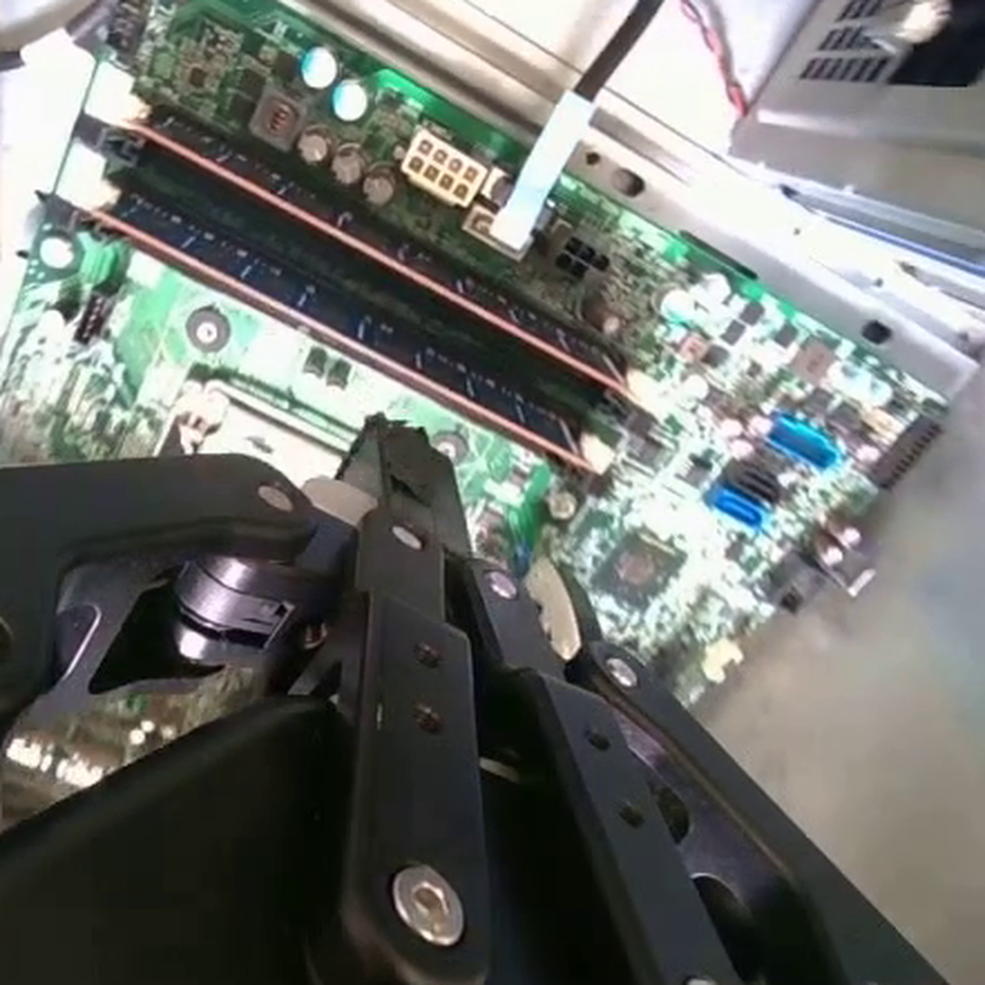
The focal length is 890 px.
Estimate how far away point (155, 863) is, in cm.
6.3
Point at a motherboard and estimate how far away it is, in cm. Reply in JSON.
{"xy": [266, 269], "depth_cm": 21.7}
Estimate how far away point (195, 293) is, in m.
0.238
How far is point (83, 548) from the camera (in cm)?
8.4
